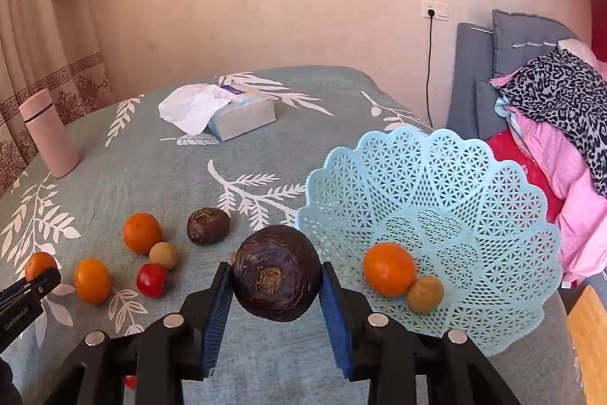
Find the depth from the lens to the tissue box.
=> 36.3 cm
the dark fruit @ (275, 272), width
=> 3.7 cm
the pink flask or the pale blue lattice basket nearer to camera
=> the pale blue lattice basket
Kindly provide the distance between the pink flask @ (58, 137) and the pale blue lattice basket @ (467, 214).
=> 59.2 cm
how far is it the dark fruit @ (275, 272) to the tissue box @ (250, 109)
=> 30.3 cm
